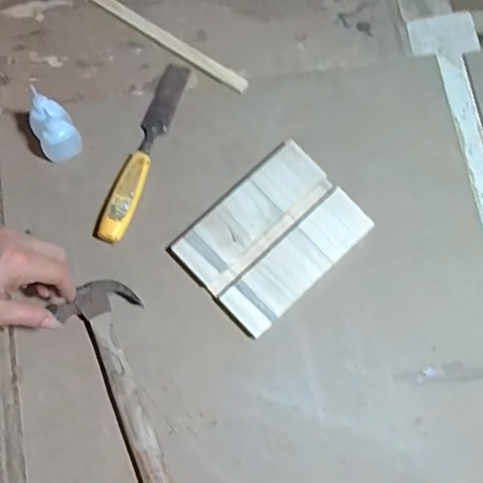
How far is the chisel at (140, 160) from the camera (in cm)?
59.7
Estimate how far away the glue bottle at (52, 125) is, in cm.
56.8
